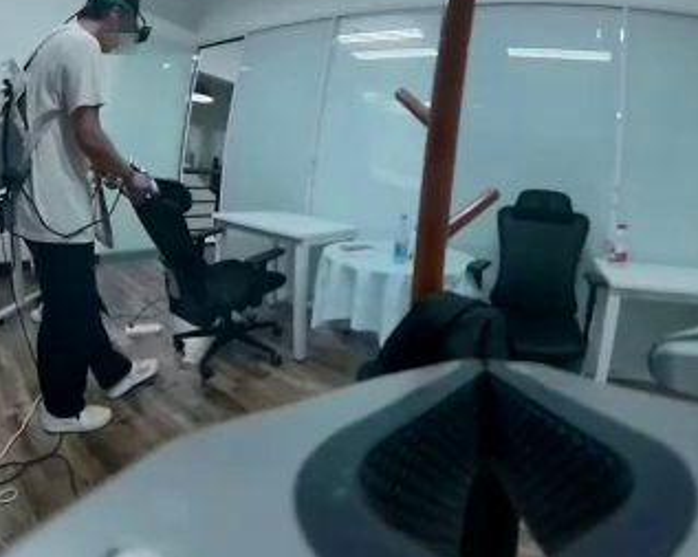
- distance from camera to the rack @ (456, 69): 27cm
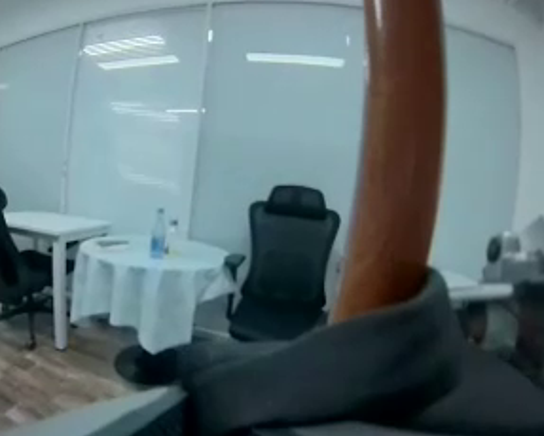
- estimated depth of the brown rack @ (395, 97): 10cm
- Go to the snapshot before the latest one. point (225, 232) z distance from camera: 239cm
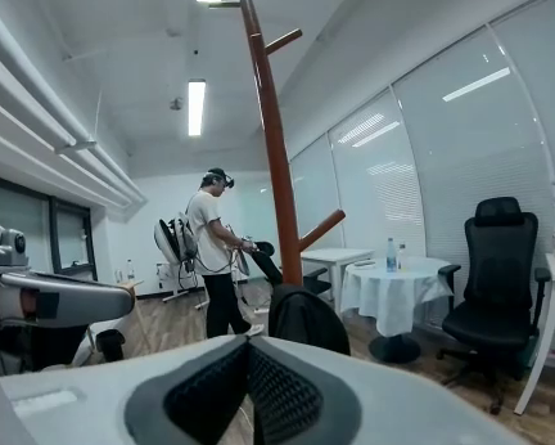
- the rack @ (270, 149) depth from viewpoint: 32cm
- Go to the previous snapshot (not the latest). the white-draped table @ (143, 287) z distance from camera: 104cm
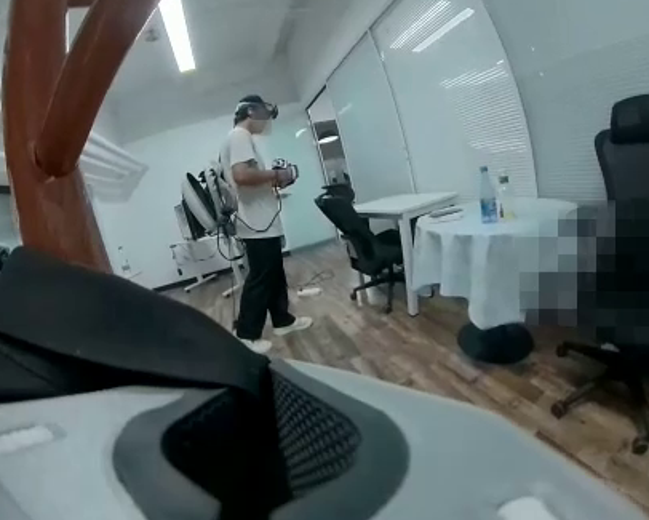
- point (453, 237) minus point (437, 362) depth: -33cm
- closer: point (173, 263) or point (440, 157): point (440, 157)
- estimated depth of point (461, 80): 140cm
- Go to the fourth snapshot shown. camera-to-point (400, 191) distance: 243cm
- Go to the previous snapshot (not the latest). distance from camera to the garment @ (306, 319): 22cm
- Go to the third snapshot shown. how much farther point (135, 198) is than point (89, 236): 95cm
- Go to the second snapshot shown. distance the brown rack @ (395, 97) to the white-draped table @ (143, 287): 114cm
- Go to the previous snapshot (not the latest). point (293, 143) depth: 352cm
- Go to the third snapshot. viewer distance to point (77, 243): 185cm
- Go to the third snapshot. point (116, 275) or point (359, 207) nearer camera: point (116, 275)
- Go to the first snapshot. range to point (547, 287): 161cm
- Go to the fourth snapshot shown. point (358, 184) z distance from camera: 310cm
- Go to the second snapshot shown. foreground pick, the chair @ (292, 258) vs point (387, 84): point (387, 84)
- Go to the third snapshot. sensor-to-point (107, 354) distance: 116cm
